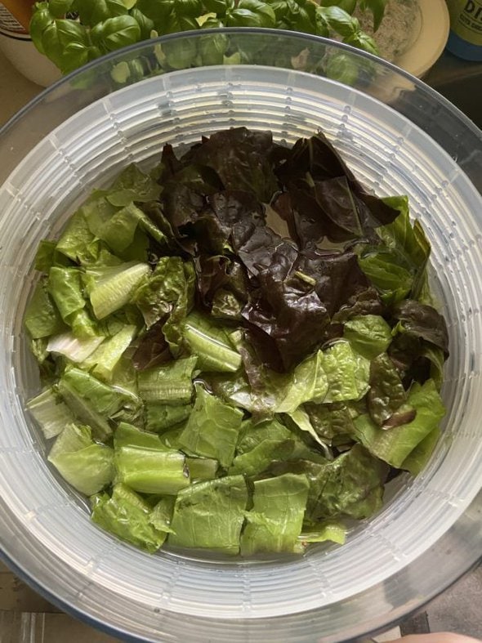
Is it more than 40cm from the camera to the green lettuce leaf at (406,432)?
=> yep
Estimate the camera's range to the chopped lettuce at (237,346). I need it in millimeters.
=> 495mm
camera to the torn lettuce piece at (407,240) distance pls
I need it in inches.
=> 20.1in
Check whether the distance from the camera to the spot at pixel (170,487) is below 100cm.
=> yep
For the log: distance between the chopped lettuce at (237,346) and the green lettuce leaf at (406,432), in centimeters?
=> 9.3cm
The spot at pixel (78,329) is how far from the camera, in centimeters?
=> 49.2cm
